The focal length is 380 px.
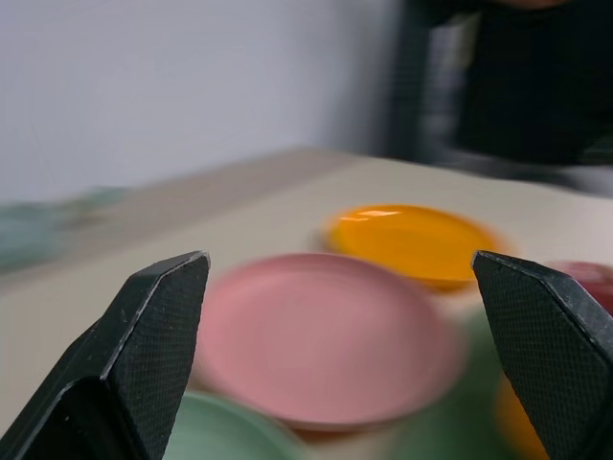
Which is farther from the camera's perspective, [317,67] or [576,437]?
[317,67]

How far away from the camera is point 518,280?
79mm

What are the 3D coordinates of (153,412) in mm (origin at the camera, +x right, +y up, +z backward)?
(-27, -32, -67)

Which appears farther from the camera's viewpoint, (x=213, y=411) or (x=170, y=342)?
(x=213, y=411)

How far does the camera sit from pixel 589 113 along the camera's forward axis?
2.704 feet

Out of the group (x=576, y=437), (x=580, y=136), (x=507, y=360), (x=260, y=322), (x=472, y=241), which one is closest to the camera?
(x=576, y=437)

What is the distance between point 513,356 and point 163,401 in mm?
73

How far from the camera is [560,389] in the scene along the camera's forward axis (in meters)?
0.07

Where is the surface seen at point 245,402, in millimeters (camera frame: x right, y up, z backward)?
(-36, -98, -217)

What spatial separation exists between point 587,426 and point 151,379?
74 millimetres

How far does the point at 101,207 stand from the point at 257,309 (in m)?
0.32

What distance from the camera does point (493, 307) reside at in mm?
91

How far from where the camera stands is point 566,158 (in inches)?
33.34

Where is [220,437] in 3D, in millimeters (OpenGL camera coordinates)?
(-46, -109, -199)

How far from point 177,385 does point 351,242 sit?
1.200 feet

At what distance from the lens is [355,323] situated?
30.6cm

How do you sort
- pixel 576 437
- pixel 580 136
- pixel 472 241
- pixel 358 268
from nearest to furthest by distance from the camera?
pixel 576 437 < pixel 358 268 < pixel 472 241 < pixel 580 136

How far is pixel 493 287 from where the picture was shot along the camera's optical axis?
9.1 cm

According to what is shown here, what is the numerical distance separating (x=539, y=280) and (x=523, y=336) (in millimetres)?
14

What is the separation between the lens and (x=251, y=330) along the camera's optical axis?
0.29m

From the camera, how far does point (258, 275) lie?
341 mm

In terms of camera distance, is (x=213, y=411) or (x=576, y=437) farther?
(x=213, y=411)

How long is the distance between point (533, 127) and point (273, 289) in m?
0.80
